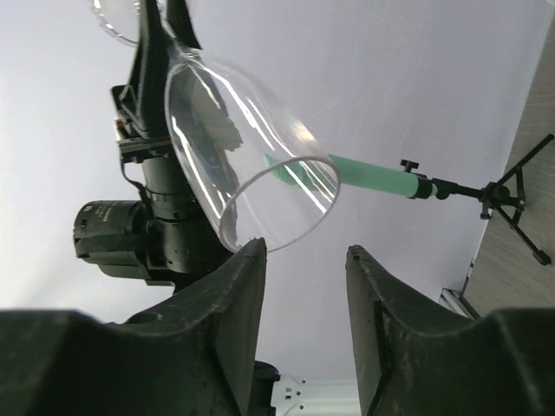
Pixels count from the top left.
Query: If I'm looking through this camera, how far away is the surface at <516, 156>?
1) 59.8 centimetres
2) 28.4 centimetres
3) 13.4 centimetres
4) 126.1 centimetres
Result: 1
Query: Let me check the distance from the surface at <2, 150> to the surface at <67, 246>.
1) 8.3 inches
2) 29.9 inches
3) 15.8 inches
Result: 1
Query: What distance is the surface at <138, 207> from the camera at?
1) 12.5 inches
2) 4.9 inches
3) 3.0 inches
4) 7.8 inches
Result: 1
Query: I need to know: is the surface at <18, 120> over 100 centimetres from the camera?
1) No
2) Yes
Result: 1
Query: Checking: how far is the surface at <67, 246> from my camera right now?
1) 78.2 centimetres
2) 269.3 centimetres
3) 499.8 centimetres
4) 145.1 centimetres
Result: 1
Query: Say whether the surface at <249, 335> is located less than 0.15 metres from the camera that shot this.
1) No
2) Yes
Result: 2
